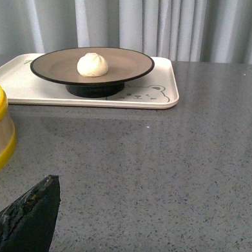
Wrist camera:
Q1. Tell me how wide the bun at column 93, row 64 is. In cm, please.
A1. It's about 5.7 centimeters across.

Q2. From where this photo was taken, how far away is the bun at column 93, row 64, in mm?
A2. It's roughly 465 millimeters from the lens.

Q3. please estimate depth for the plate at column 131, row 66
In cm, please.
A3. Depth: 51.9 centimeters.

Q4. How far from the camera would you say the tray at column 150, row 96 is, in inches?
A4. That's 18.4 inches.

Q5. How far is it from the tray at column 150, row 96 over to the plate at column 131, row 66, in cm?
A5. Straight line: 9.3 centimeters.

